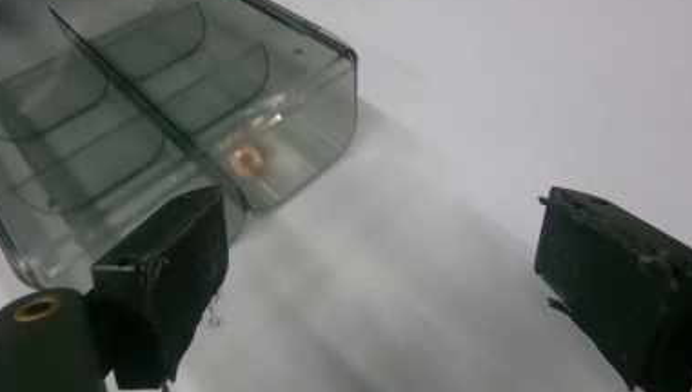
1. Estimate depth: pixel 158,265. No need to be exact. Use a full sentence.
The depth at pixel 158,265 is 0.07 m.
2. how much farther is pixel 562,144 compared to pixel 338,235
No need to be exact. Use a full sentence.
The front-to-back separation from pixel 338,235 back to pixel 562,144 is 0.02 m.
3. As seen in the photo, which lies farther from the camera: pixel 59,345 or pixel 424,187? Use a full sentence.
Between pixel 59,345 and pixel 424,187, the one lying at greater depth is pixel 424,187.
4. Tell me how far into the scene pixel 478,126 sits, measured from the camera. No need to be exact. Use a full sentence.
Measured from the camera, pixel 478,126 is 0.19 m away.
